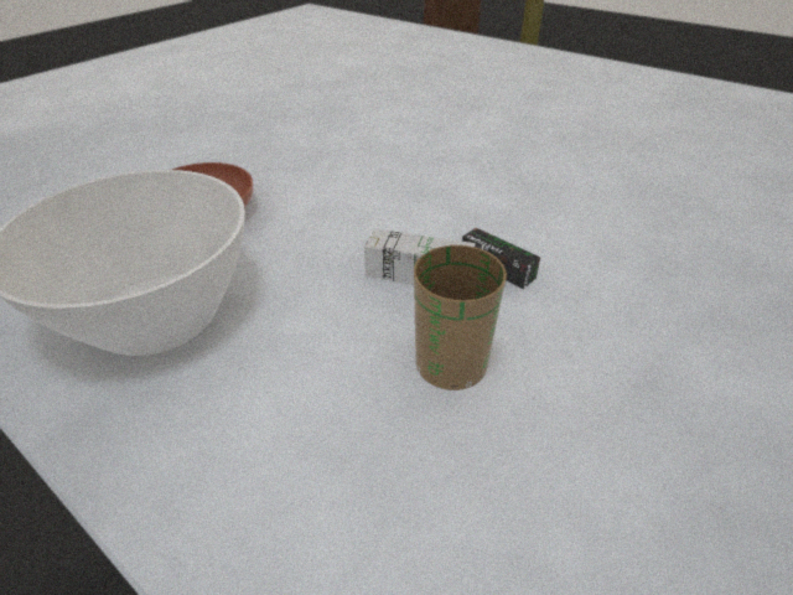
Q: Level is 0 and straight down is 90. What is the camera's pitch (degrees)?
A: 41 degrees.
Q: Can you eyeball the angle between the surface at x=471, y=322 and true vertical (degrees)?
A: 2 degrees.
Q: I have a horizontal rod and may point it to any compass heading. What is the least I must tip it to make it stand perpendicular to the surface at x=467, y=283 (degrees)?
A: 2 degrees.
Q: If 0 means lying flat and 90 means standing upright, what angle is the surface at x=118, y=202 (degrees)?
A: 70 degrees.
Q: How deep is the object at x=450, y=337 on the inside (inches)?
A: 2.2in.
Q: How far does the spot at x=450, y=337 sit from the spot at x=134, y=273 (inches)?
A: 8.7in.
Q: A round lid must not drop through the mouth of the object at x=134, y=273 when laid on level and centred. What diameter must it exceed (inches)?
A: 4.9in.
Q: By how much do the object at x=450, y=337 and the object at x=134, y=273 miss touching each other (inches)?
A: 3.8in.
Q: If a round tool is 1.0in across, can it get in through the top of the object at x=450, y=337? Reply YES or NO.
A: YES.
